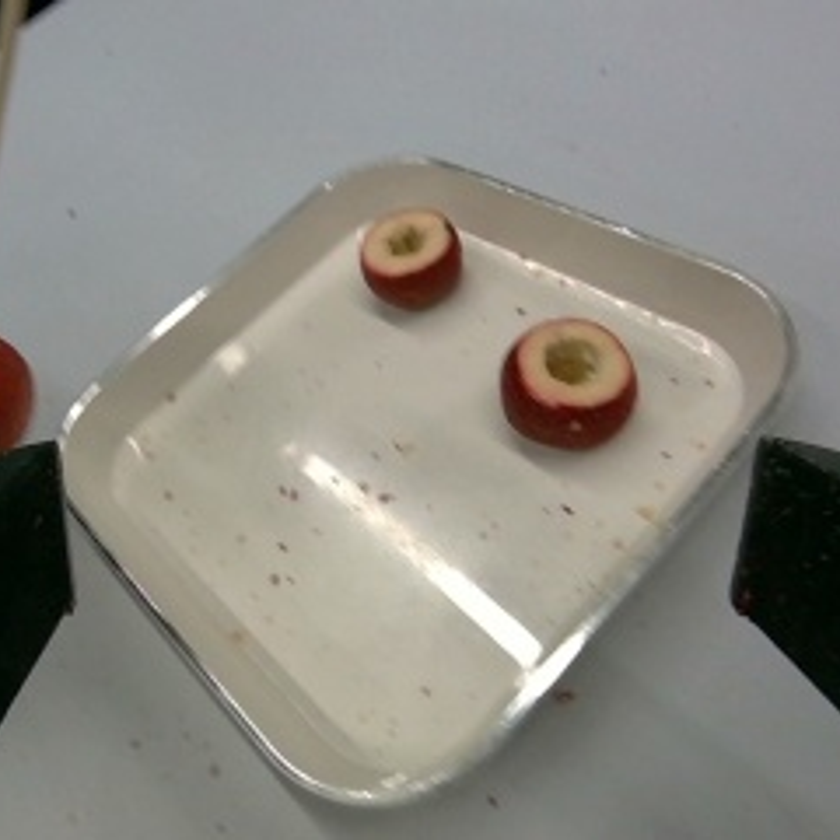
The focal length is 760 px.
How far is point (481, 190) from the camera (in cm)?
22.6
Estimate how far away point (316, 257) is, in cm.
25.1
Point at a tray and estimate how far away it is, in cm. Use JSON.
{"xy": [712, 278], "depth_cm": 18.2}
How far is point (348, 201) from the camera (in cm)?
25.0
